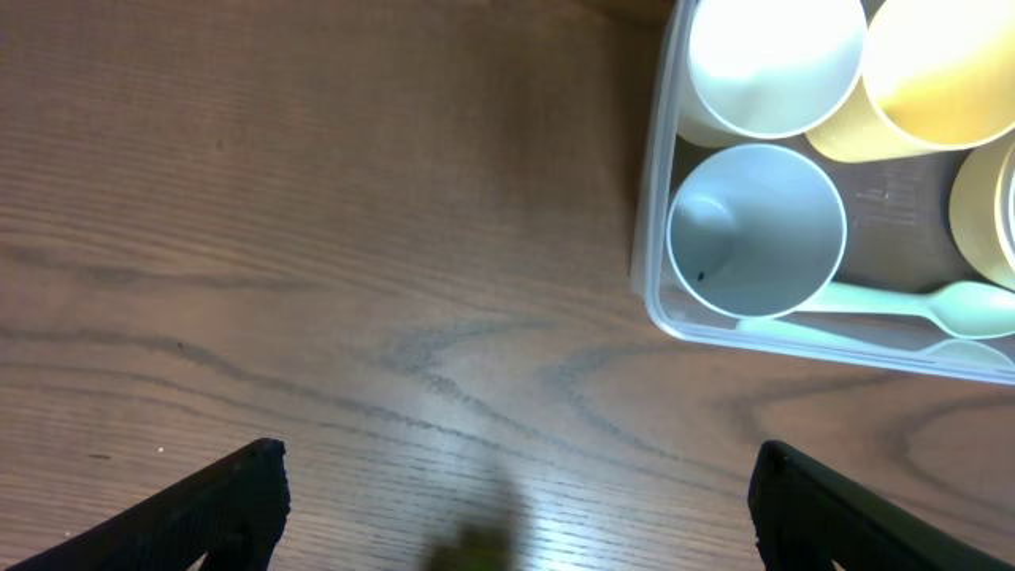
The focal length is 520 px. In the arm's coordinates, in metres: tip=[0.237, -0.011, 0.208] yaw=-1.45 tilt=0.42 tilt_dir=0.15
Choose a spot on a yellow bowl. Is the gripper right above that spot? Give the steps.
Yellow bowl: pixel (980, 208)
Where the gripper would land: (513, 327)
Gap right in the picture ≈ 0.245 m
Gap up in the picture ≈ 0.070 m
Picture right, in the arm's axes = (cos(yaw), sin(yaw)) = (cos(-1.45), sin(-1.45)) = (0.121, -0.993)
Picture up, in the arm's axes = (-sin(yaw), cos(yaw)) = (0.993, 0.121)
Move = gap right · picture right + gap up · picture up = 0.245 · (0.121, -0.993) + 0.070 · (0.993, 0.121) = (0.099, -0.235) m
Target = tip + move = (0.237, -0.011) + (0.099, -0.235) = (0.336, -0.246) m
Distance to move = √(0.099² + (-0.235)²) = 0.255 m
Lined up (within 0.02 m)? 0.255 ≥ 0.02, so no
